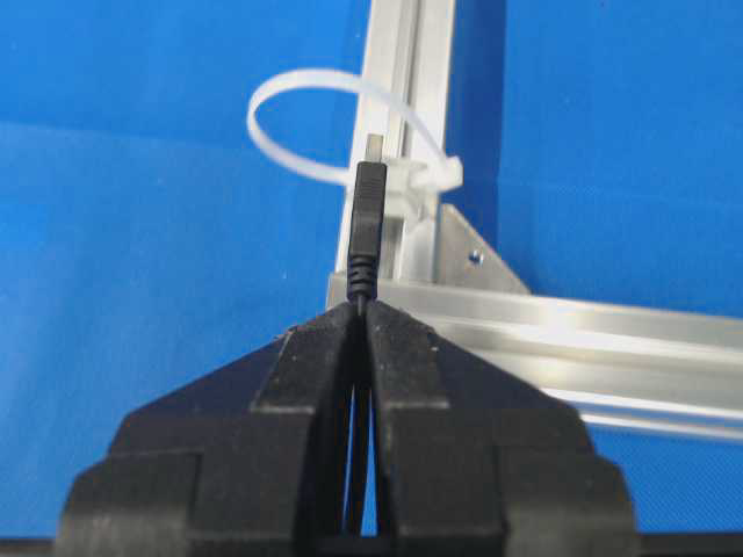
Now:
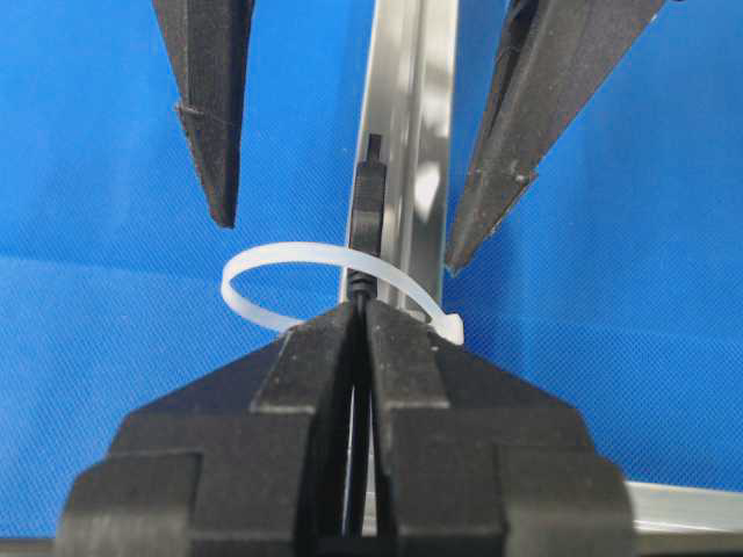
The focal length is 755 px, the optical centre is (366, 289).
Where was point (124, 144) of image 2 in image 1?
[155, 32]
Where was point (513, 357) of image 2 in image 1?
[512, 217]
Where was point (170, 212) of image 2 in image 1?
[198, 92]
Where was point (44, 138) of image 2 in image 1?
[82, 27]
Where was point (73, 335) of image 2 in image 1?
[113, 196]
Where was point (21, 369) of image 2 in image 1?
[68, 224]
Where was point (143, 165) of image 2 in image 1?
[173, 50]
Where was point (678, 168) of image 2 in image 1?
[670, 53]
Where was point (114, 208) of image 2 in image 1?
[147, 88]
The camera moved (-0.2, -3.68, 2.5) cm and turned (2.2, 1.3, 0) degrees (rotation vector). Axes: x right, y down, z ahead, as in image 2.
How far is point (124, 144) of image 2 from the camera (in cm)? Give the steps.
Same point in image 1: (155, 32)
Lens distortion: small
Corrected for the turn = (155, 32) rotated by (-2.2, -1.3, 0) degrees = (139, 62)
Shift in y = 62 - 144 = -82 px
Pixels from centre = 62 - 289 = -227 px
Depth = (focal length * move down - pixels from centre * move ahead) / shift = (755 * (-3.68) - (-227) * 2.5) / (-82) = (-2778.4 - (-567.5)) / (-82) = -2210.9 / (-82) = 27.0 cm
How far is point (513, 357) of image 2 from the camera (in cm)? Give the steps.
Same point in image 1: (512, 217)
Lens distortion: small
Corrected for the turn = (512, 217) rotated by (-2.2, -1.3, 0) degrees = (494, 246)
Shift in y = 246 - 357 = -111 px
Pixels from centre = 246 - 289 = -43 px
Depth = (focal length * move down - pixels from centre * move ahead) / shift = (755 * (-3.68) - (-43) * 2.5) / (-111) = (-2778.4 - (-107.5)) / (-111) = -2670.9 / (-111) = 24.1 cm
